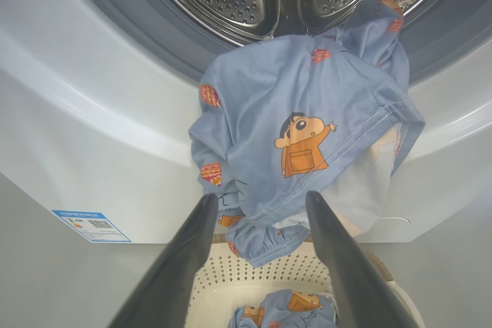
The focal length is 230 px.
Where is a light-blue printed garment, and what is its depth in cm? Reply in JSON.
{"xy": [305, 100], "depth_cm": 16.9}
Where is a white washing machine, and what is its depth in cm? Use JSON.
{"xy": [91, 66], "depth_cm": 17.0}
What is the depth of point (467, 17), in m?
0.159
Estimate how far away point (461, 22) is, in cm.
16.1
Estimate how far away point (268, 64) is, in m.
0.177
